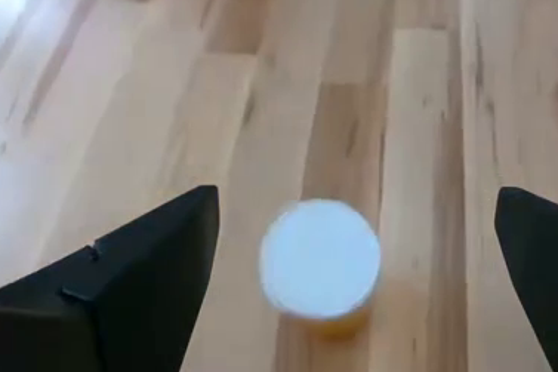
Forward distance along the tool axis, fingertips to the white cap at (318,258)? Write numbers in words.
Five centimetres.
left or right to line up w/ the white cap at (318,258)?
Left.
